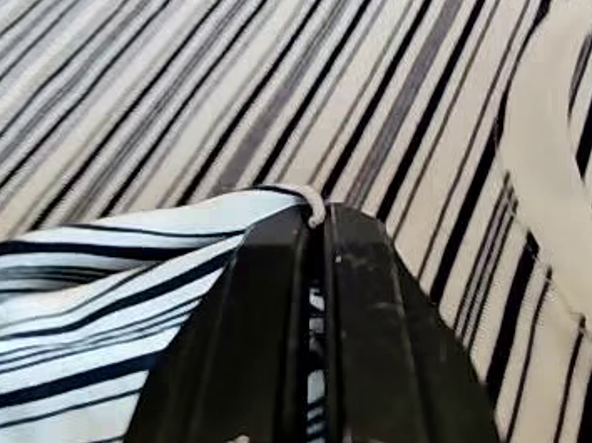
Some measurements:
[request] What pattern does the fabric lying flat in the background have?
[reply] Dark and grey stripes on cream
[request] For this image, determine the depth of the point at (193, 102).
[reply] 17.8 cm
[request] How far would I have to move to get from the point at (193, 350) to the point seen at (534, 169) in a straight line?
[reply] 11.4 cm
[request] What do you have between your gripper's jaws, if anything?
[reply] I am pinching a fold of striped fabric.
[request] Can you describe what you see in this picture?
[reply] A black gripper has its jaws closed on a fold of striped fabric, with more striped fabric spread out behind it and a plain pale band at the right.
